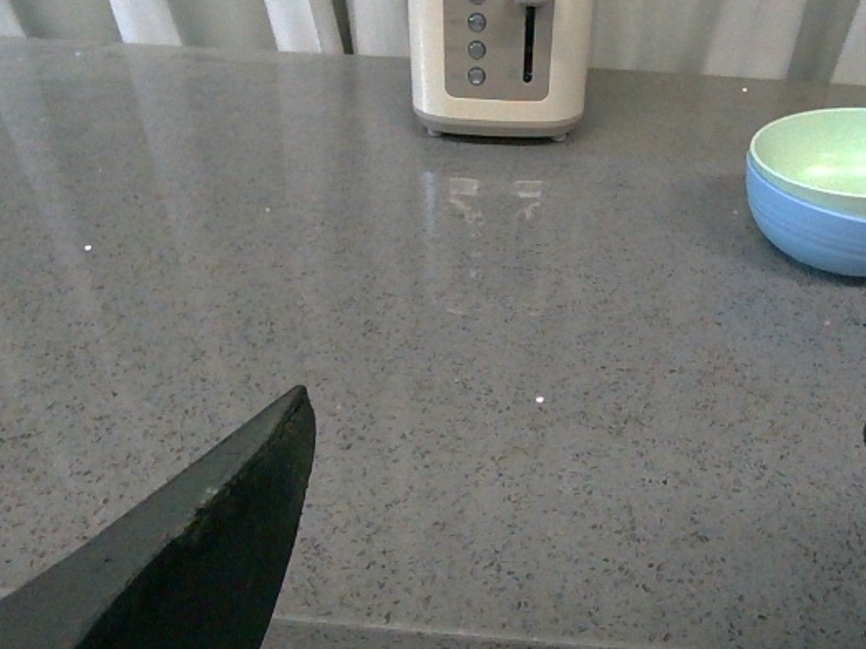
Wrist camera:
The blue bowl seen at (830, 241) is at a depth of 378 mm.
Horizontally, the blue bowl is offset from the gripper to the right.
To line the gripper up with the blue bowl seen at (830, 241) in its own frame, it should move 168 mm right and 104 mm down.
